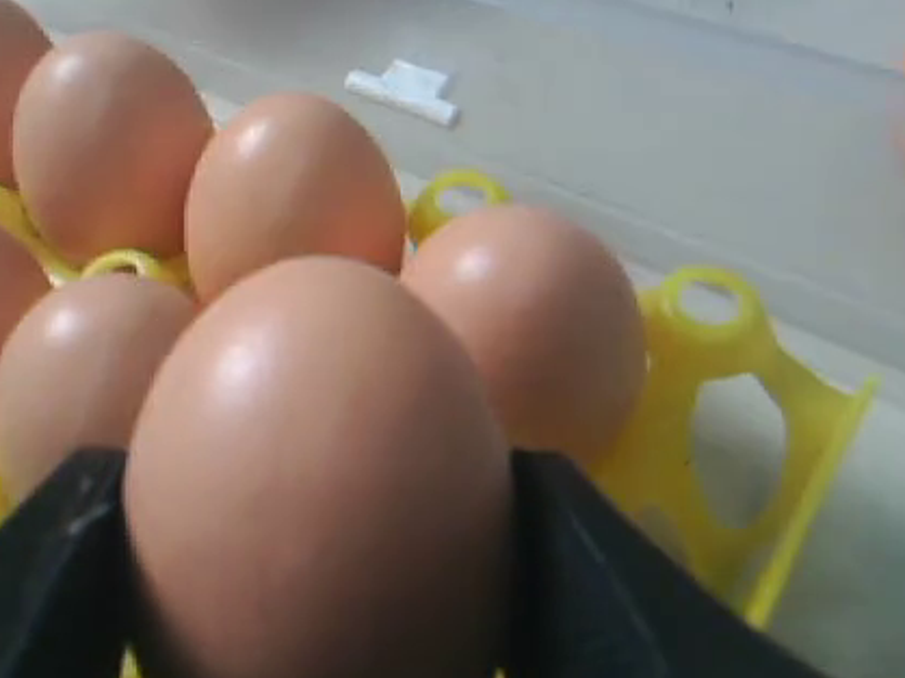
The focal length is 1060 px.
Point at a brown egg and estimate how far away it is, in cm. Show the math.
Position in the image: (319, 475)
Edges: (130, 531), (507, 531)
Size in the image = 507 - 130 = 377 px
True size: about 3.7 cm
Depth = focal length * true size / size in the image = 1060 * 3.7 / 377 = 10.4 cm
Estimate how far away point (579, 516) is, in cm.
9.9
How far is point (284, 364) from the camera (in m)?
0.10
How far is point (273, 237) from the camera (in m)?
0.18
